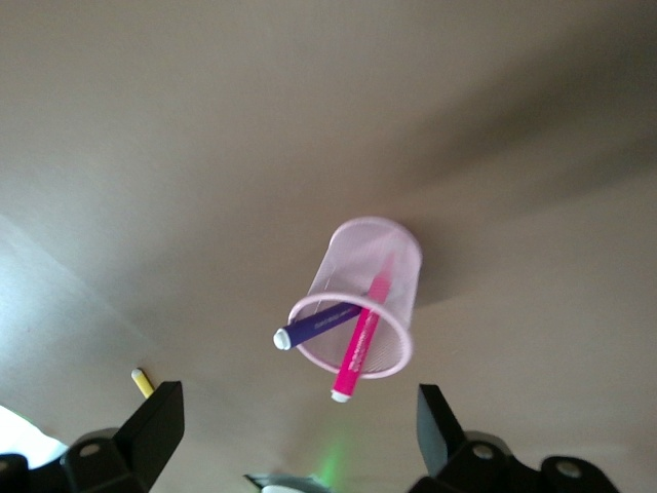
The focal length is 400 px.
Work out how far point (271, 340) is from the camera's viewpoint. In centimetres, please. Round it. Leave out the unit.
47
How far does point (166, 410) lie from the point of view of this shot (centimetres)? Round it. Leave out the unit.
13
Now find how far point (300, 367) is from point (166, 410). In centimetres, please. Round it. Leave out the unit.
37
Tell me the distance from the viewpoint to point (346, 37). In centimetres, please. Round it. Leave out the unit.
24
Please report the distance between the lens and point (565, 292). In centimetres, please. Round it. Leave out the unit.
32
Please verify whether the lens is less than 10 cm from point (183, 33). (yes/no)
No.
